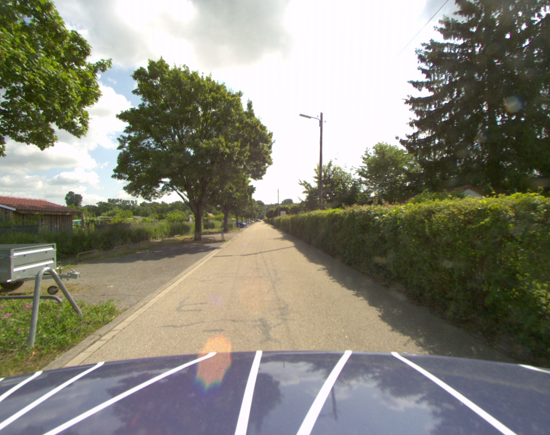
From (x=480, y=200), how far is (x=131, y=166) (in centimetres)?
1927

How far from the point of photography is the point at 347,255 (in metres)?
8.25

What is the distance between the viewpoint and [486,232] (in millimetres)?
3270

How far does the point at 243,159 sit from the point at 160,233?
1301 centimetres

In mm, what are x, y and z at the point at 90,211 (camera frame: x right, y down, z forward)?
(-43929, -1483, 60078)

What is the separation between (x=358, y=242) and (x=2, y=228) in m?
14.3

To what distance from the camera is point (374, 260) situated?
21.3ft

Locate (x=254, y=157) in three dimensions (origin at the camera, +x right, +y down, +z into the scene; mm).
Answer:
(-1231, -3498, 15500)

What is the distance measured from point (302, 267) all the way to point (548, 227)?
6362 mm

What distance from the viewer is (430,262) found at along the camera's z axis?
13.8ft

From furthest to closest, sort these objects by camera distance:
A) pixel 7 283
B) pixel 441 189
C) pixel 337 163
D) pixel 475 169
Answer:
pixel 337 163 > pixel 475 169 > pixel 441 189 > pixel 7 283

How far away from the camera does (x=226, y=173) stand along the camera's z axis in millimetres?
13937

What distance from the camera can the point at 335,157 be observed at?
21900 mm

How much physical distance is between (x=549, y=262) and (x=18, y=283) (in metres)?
7.95

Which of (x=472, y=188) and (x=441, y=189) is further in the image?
(x=441, y=189)

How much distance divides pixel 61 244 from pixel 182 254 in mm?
5281

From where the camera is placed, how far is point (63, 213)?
47.3 feet

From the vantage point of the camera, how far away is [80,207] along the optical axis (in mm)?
60812

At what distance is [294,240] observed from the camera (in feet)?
58.7

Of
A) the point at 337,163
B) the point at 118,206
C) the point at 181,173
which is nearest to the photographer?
the point at 181,173

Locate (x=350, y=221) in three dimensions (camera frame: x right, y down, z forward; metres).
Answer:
(2.21, 0.12, 7.95)

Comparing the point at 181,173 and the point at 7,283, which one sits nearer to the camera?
the point at 7,283

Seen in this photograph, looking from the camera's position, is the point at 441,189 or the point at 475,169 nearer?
the point at 441,189
